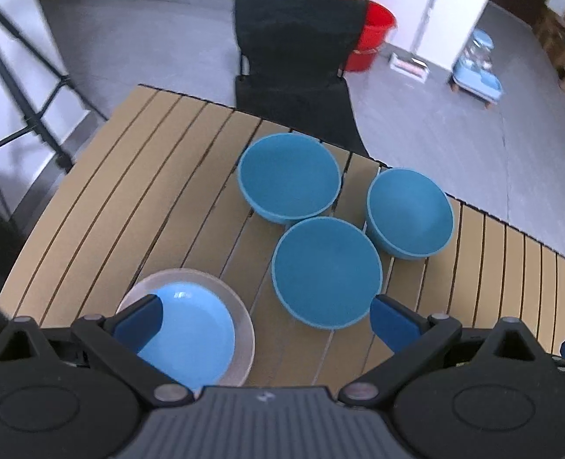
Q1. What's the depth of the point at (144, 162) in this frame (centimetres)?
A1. Looks like 52 cm.

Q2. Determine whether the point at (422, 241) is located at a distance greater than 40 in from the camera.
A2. no

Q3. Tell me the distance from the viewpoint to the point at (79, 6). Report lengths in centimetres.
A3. 153 cm, roughly.

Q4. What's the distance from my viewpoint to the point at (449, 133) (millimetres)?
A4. The depth is 1287 mm.

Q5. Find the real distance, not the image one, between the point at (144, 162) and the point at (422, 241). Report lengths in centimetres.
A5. Around 48 cm, point to point.

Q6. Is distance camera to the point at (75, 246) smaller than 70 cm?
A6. yes

